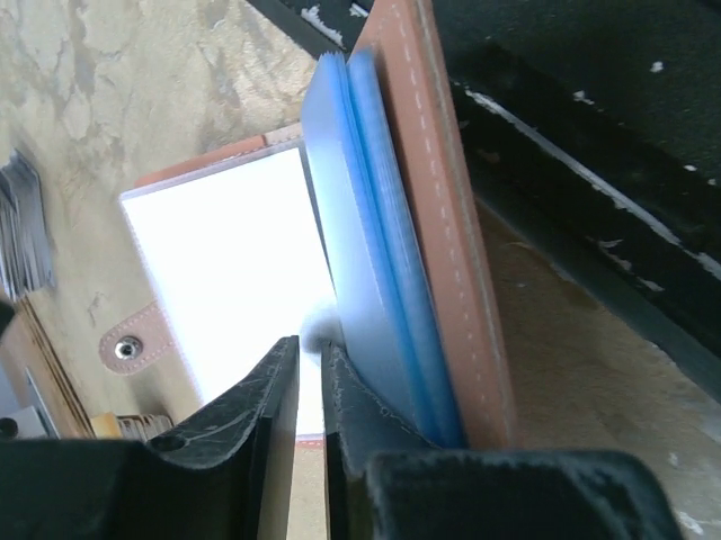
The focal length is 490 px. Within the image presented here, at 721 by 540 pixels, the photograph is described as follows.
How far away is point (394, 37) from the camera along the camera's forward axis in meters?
0.071

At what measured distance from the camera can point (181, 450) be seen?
6.8 centimetres

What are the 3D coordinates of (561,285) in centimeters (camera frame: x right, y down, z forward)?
(4.2, 0.3, 10.3)

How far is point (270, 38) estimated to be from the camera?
0.142 metres

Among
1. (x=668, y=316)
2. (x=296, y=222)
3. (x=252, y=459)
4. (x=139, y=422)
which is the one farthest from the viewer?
(x=139, y=422)

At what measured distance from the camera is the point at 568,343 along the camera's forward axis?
10.5cm

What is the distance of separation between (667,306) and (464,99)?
2.19 inches

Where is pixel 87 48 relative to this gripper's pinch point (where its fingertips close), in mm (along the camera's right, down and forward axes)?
(-118, -134, 81)

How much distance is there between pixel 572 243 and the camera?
0.098 metres

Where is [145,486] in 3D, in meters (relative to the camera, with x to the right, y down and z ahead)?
(-0.016, 0.017, 0.036)

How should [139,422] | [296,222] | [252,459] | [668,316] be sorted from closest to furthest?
[252,459]
[668,316]
[296,222]
[139,422]

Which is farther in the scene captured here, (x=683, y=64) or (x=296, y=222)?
(x=296, y=222)

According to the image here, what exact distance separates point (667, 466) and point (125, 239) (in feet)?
0.825

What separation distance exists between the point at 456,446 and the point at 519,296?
0.042m

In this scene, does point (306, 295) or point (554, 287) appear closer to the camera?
point (554, 287)

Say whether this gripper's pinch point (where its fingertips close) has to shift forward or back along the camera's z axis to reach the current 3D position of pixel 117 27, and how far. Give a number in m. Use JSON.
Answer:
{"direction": "forward", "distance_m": 0.056}

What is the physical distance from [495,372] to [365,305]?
3.2 centimetres

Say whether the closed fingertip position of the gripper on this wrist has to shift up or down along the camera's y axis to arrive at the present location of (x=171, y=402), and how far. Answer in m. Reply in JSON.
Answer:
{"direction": "down", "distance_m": 0.050}

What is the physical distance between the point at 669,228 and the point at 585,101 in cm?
2.6

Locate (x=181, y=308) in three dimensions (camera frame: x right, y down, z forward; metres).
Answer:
(-0.057, 0.012, 0.151)

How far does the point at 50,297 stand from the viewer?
15.61 inches

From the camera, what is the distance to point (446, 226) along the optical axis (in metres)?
0.072

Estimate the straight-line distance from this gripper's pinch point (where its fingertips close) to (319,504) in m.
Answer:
0.080

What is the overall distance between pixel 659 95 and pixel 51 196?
1.189ft

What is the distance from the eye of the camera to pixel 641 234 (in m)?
0.088

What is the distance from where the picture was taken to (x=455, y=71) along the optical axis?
103 millimetres

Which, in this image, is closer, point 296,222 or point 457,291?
point 457,291
